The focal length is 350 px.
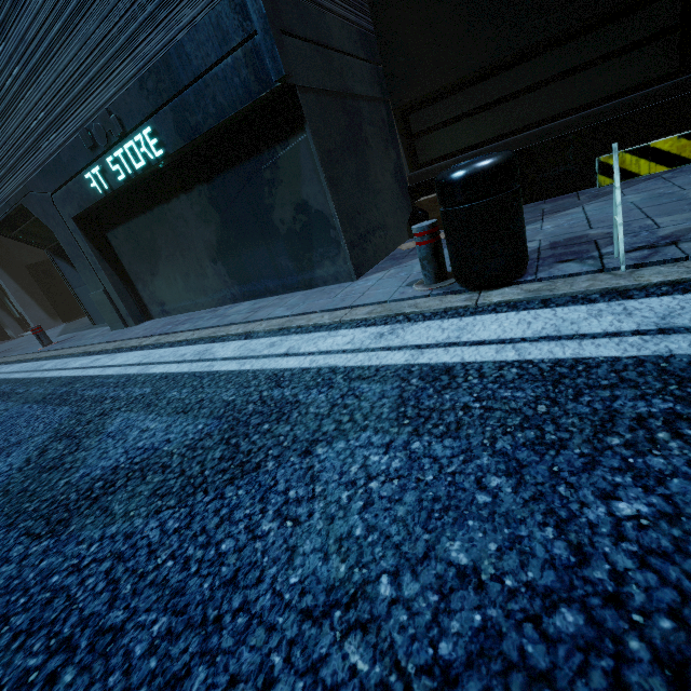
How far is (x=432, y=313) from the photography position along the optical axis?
2816 millimetres

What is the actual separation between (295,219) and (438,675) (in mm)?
4412

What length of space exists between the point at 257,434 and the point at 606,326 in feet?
6.52

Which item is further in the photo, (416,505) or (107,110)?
(107,110)

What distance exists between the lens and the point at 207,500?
5.23 feet

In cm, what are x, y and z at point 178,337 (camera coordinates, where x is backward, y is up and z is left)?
(-488, 11, 235)

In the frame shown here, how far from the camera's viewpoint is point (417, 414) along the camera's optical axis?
168 cm

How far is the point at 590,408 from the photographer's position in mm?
1366

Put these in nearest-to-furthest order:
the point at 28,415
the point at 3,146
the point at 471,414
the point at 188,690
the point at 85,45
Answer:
the point at 188,690 → the point at 471,414 → the point at 28,415 → the point at 85,45 → the point at 3,146

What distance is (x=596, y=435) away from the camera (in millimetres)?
1243

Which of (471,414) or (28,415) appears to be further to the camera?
(28,415)

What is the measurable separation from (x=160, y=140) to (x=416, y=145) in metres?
4.22

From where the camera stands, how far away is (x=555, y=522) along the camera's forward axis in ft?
3.34

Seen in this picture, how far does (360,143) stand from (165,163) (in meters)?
2.73

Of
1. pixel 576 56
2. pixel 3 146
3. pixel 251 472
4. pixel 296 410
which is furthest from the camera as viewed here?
pixel 3 146

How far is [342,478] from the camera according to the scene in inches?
57.0

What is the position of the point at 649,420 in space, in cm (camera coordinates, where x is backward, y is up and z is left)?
(-123, -27, -108)

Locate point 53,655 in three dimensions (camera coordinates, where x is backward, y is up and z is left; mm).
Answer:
(-1140, -1024, 963)

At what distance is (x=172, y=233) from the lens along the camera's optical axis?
5590mm

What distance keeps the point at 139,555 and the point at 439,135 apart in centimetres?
695

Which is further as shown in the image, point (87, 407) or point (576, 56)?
point (576, 56)

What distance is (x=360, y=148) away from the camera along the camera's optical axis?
4.74 m

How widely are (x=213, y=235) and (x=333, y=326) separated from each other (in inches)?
119
